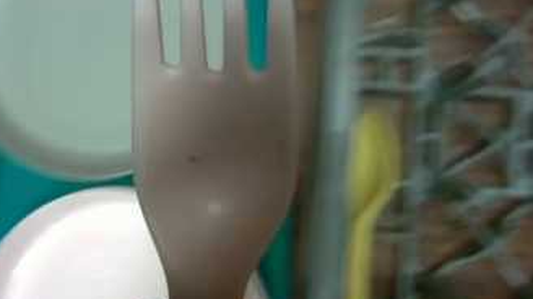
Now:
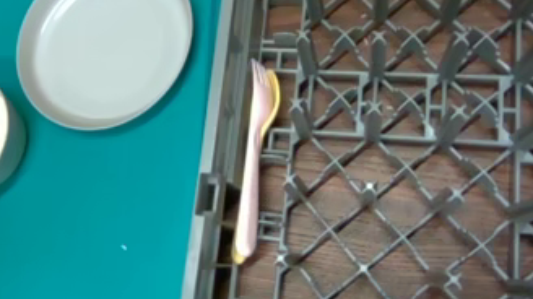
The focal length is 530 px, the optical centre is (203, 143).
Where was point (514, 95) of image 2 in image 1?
out of view
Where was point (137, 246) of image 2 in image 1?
out of view
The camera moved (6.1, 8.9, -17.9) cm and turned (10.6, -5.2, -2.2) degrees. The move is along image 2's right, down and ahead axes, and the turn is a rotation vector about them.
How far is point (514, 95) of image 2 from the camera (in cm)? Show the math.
In image 1: out of view, so can't triangulate
Depth by eye ≈ 40.2 cm
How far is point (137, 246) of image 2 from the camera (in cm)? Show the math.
In image 1: out of view, so can't triangulate
Depth by eye ≈ 46.9 cm
